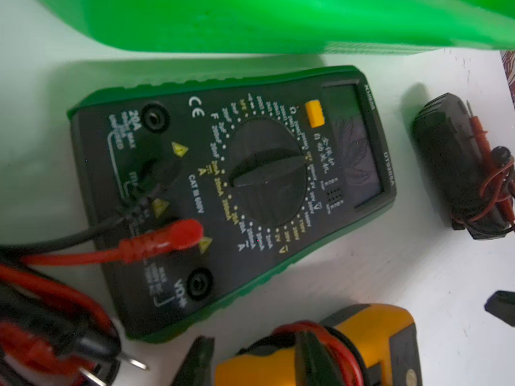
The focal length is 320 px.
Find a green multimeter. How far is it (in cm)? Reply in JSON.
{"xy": [277, 145], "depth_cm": 14.1}
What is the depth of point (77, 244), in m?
0.088
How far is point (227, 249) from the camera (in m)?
0.117
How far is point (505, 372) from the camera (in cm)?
32.6
